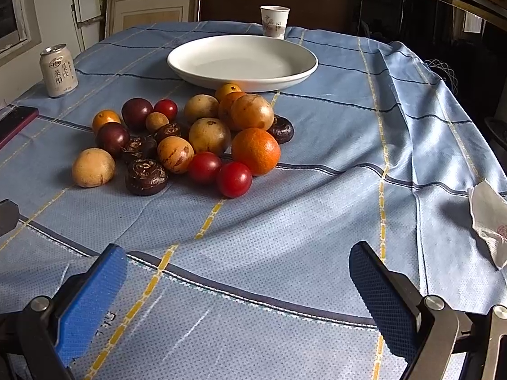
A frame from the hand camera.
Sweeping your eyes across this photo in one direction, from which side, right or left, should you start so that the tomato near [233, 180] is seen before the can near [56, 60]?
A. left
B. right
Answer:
B. right
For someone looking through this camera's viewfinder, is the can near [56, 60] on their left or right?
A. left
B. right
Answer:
A. left
